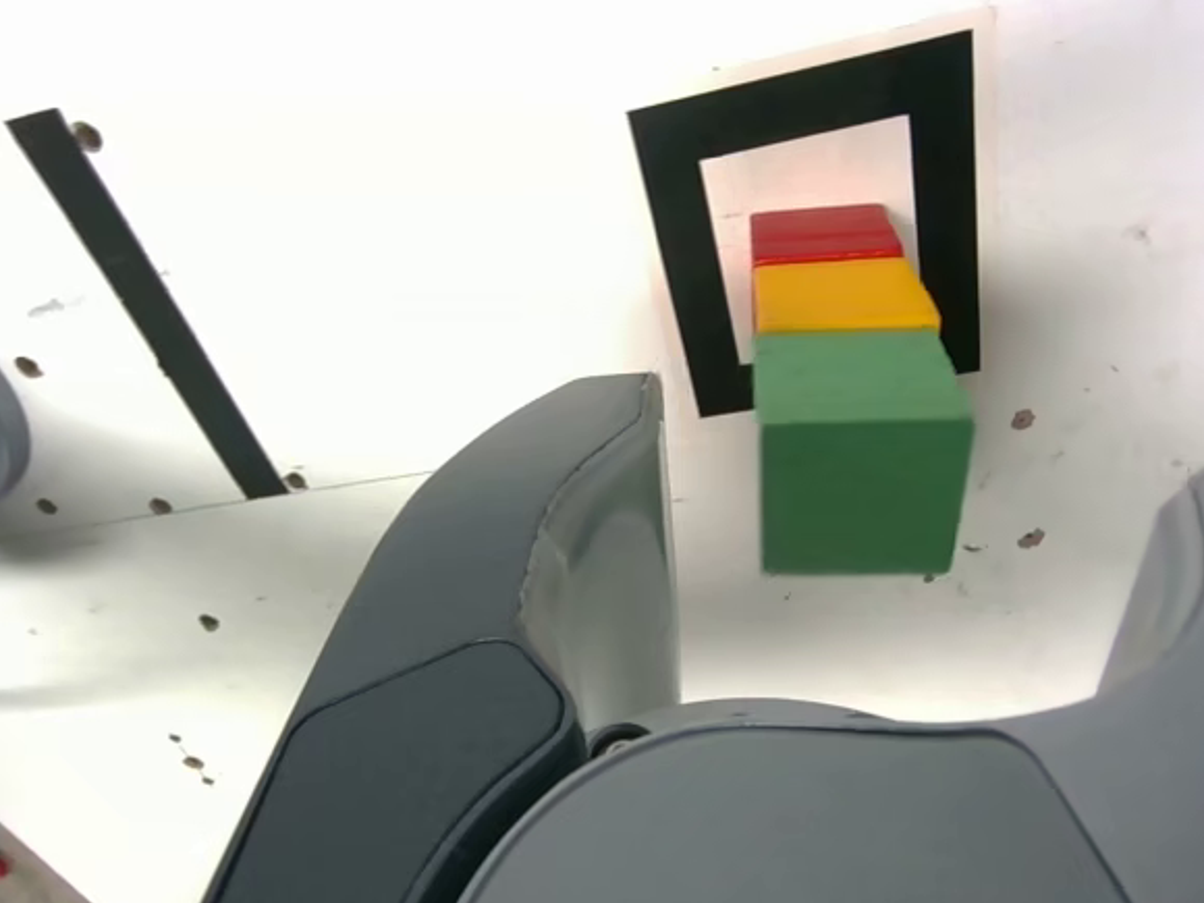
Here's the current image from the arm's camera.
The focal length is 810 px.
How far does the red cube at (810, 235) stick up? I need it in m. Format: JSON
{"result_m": 0.040}
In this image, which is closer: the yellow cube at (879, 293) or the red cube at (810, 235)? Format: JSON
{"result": "yellow cube"}
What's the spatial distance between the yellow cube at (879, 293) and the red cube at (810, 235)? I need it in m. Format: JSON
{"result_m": 0.044}
